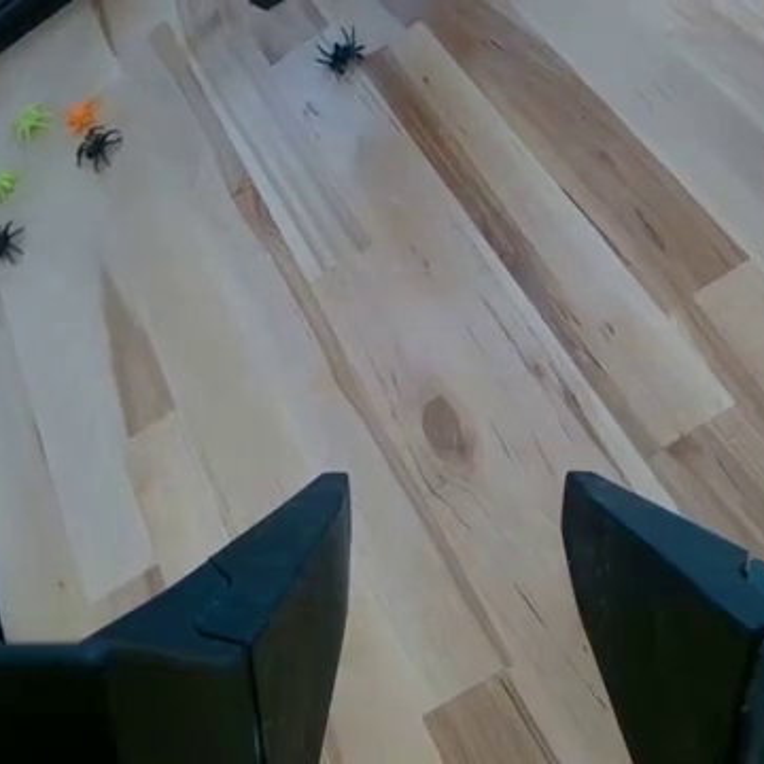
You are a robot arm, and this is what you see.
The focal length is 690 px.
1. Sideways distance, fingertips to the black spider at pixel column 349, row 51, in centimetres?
4.3 centimetres to the left
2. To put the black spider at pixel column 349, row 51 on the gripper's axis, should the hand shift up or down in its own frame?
up
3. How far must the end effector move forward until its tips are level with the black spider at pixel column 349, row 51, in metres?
approximately 0.357 metres
